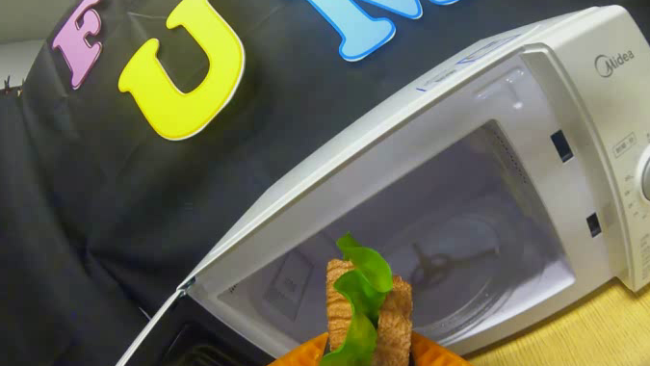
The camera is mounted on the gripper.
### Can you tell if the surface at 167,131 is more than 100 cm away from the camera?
No.

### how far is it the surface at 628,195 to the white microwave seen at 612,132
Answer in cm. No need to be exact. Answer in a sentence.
The Euclidean distance from the surface at 628,195 to the white microwave seen at 612,132 measures 5 cm.

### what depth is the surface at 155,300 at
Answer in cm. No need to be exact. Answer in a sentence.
The estimated depth of the surface at 155,300 from the camera is 74 cm.

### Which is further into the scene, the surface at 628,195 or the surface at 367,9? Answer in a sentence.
Out of the surface at 628,195 and the surface at 367,9, the one further from the camera is the surface at 367,9.

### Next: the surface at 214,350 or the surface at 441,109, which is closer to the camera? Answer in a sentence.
Between the surface at 214,350 and the surface at 441,109, the one closer to the camera is the surface at 441,109.

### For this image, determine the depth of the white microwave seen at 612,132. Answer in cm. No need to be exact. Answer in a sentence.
The white microwave seen at 612,132 appears at a camera distance of 11 cm.

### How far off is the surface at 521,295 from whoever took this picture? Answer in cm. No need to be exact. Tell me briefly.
The depth of the surface at 521,295 is 21 cm.

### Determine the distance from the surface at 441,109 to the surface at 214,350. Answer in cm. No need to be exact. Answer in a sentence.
The distance separating the surface at 441,109 and the surface at 214,350 is roughly 26 cm.

